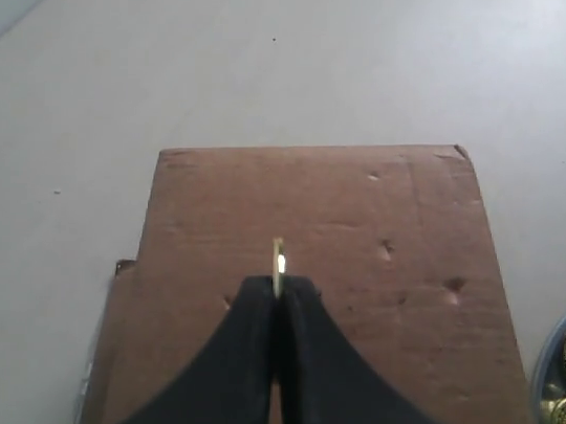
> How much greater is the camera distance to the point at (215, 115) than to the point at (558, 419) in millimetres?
118
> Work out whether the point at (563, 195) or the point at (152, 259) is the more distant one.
point at (563, 195)
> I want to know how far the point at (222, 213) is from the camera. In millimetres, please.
204
